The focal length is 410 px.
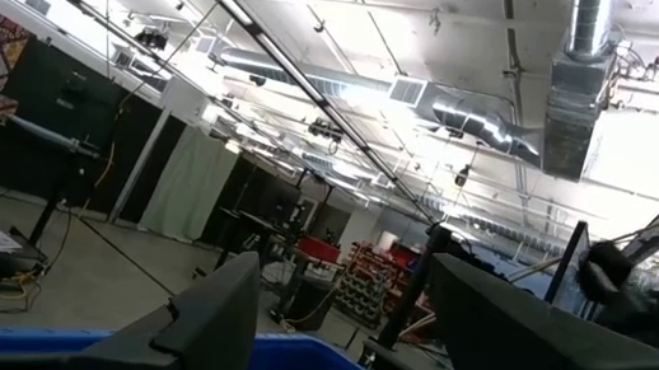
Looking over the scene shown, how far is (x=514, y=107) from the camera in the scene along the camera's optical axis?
12.491 ft

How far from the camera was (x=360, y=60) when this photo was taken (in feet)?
14.069

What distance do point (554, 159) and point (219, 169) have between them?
3951mm

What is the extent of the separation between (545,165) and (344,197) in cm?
274.8

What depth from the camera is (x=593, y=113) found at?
2.761 meters

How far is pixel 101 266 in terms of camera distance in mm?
3597

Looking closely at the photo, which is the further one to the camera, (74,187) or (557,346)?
(74,187)

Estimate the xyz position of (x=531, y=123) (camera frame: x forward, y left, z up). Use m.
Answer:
(3.908, -1.857, 0.562)

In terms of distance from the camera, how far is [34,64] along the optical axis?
264.8cm

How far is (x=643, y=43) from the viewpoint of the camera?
257.5 cm

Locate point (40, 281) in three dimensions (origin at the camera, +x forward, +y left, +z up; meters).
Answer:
(2.769, 2.049, -0.683)

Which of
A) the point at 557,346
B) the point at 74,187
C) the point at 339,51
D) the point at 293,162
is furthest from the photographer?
the point at 293,162

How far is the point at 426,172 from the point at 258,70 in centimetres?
267.9

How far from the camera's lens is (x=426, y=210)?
18.881 feet

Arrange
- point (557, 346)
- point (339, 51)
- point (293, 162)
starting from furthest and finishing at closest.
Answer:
point (293, 162) → point (339, 51) → point (557, 346)

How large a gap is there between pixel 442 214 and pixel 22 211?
15.905ft

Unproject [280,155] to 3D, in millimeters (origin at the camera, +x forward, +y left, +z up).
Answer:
(5985, 720, 422)

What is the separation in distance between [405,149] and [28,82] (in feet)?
14.168

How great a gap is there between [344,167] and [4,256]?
13.494ft

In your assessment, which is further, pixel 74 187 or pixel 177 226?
pixel 177 226

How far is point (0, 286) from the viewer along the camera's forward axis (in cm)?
242.9

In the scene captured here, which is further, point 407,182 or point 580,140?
point 407,182

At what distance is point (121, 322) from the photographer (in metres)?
2.761
